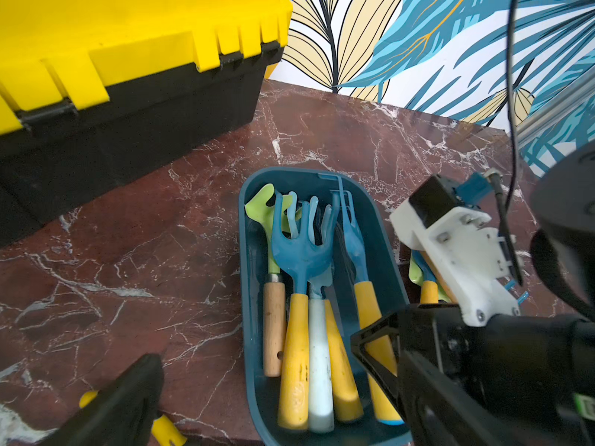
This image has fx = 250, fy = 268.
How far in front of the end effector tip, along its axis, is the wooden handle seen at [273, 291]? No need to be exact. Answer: Around 0.13 metres
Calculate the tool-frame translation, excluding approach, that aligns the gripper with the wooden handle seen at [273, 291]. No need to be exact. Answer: Left by 0.01 metres / down by 0.09 metres
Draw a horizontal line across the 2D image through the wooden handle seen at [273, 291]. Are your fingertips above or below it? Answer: Below
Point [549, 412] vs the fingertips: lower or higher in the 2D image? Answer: Lower
